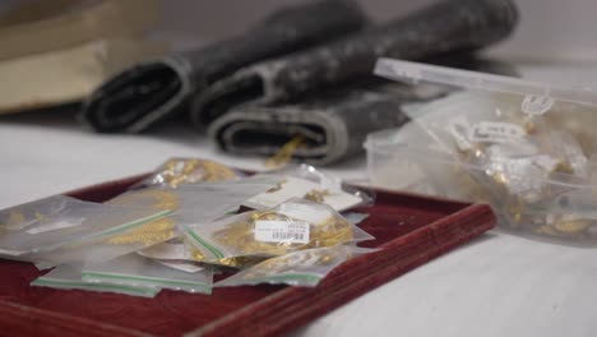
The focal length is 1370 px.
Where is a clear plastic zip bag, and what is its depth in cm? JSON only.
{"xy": [272, 231], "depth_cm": 59.8}
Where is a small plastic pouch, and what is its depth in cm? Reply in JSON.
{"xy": [165, 226], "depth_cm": 59.7}
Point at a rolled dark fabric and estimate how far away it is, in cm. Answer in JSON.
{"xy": [333, 115], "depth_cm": 80.7}
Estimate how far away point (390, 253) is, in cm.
59.3
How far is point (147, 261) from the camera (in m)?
0.585
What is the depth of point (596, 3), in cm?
108.3
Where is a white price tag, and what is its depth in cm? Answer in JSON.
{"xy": [56, 226], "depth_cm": 61.2}
